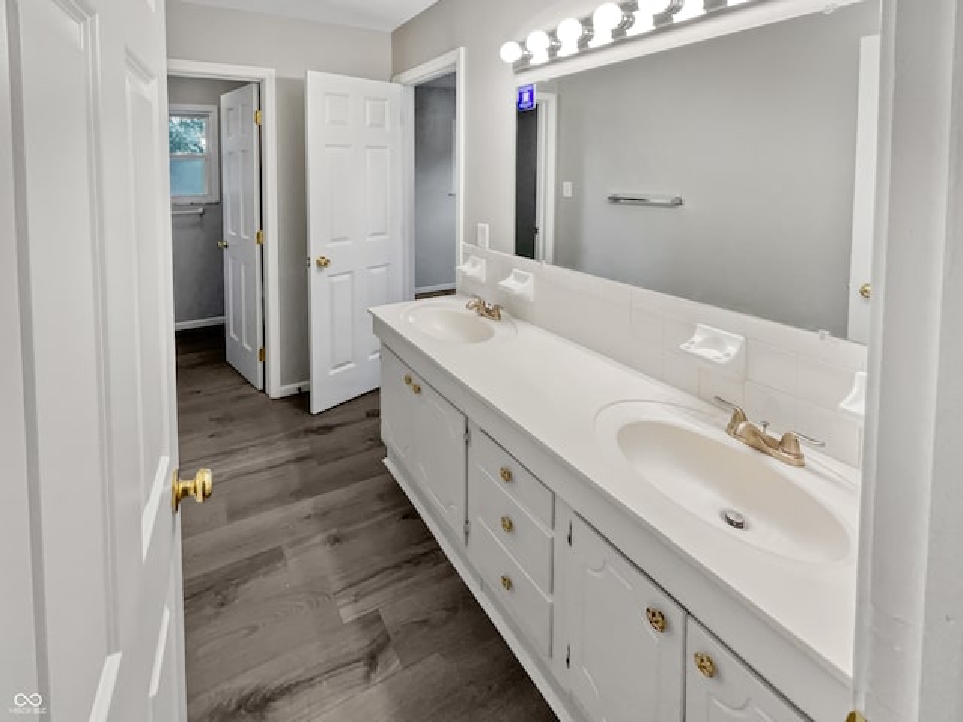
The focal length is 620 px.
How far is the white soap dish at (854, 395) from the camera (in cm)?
121.9
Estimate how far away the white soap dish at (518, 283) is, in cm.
254.3
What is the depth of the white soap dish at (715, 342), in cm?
159.4
